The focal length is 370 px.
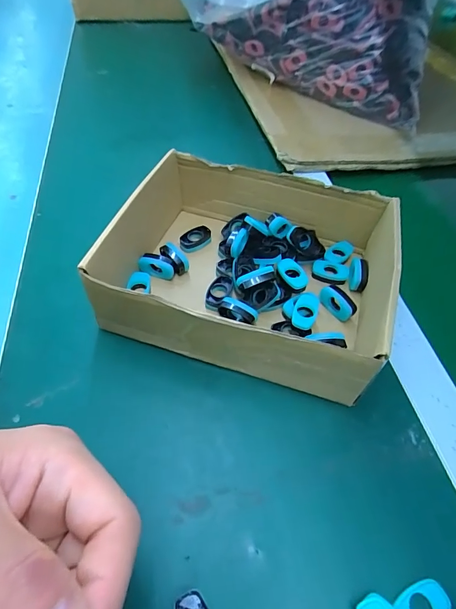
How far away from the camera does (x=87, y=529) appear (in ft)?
0.407

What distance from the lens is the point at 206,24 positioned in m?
0.549

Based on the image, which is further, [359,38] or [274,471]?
[359,38]

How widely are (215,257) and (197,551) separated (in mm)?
233

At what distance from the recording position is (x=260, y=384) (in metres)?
0.273

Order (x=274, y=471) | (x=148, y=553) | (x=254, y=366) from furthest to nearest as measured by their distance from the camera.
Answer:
(x=254, y=366)
(x=274, y=471)
(x=148, y=553)

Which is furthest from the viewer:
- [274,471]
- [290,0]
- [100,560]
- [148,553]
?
[290,0]

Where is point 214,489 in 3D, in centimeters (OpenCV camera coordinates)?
(-0.8, 11.4, 22.8)

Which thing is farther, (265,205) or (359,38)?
(359,38)

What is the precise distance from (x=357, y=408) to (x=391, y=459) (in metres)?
0.038

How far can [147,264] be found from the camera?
0.324m

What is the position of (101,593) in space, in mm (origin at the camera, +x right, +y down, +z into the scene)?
(-38, 87, 111)

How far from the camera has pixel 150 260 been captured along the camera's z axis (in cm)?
32.3

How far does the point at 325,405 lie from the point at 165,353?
0.126 m

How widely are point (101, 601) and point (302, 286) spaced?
24.8cm

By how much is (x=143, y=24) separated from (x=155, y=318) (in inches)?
31.98

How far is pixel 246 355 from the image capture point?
0.835 feet

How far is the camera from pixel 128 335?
28.9 centimetres

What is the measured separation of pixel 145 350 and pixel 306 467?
0.144 meters

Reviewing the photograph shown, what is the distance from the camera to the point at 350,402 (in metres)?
0.262

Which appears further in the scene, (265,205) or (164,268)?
(265,205)

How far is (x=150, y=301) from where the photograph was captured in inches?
9.39

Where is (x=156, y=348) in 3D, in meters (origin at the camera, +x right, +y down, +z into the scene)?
(-0.056, 0.035, 0.289)
